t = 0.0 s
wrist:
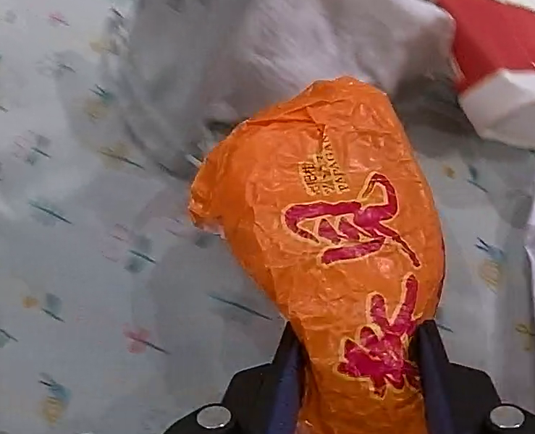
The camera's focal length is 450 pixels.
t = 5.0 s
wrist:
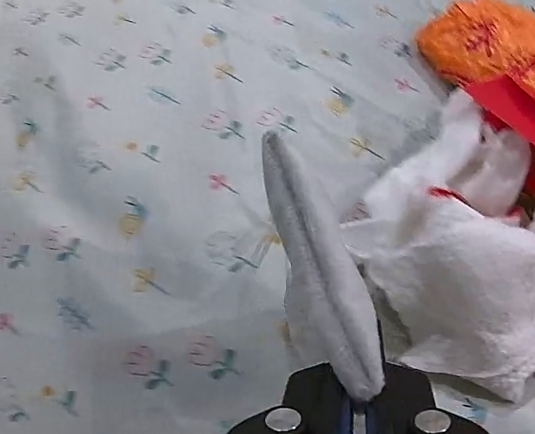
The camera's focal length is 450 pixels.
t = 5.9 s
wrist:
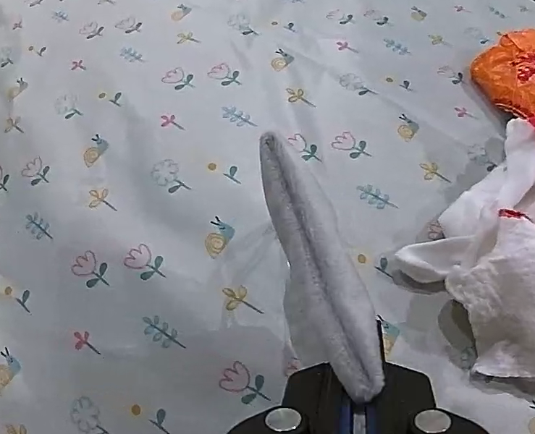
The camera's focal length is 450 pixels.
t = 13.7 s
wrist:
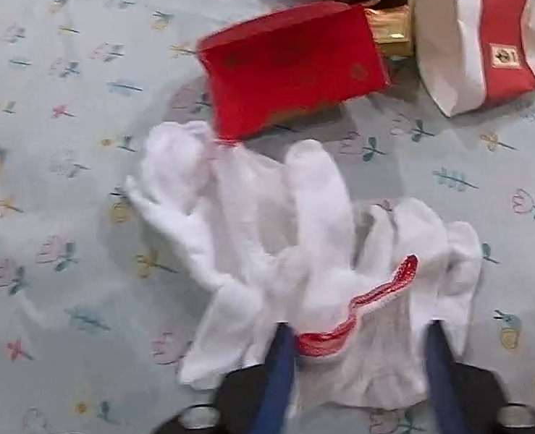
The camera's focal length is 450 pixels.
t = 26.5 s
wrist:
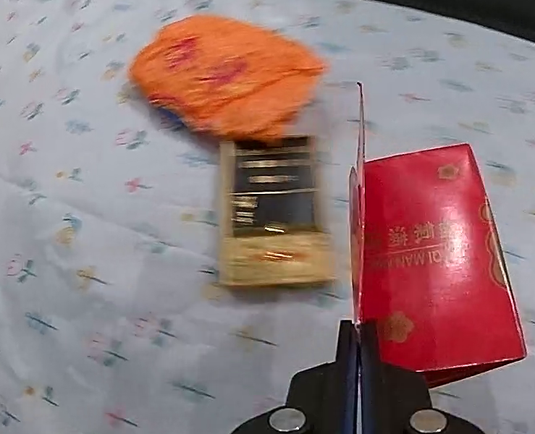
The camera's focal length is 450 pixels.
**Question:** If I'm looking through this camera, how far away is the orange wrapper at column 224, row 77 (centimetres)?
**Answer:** 28.0cm

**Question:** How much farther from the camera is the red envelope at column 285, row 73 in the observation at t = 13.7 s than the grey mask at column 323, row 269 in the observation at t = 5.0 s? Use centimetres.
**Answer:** 11.7cm

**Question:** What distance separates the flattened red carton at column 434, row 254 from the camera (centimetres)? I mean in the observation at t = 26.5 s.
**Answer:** 14.5cm

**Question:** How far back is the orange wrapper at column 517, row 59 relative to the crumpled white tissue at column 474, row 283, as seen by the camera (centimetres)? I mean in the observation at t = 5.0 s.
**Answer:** 8.1cm

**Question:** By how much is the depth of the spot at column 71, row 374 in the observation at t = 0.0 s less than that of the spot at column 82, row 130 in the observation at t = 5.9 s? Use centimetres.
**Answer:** 9.9cm

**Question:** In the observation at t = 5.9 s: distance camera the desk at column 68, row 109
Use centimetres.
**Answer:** 27.2cm

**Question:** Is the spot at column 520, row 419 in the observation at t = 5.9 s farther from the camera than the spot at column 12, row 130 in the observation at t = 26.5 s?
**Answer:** no

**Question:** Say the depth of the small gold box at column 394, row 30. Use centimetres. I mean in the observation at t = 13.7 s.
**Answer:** 22.9cm

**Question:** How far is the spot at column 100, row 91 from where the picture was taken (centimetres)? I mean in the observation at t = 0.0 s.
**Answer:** 21.1cm

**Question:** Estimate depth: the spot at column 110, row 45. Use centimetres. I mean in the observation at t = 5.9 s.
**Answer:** 30.1cm

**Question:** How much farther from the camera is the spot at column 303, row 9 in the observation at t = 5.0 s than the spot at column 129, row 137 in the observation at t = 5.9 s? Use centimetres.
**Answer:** 4.1cm

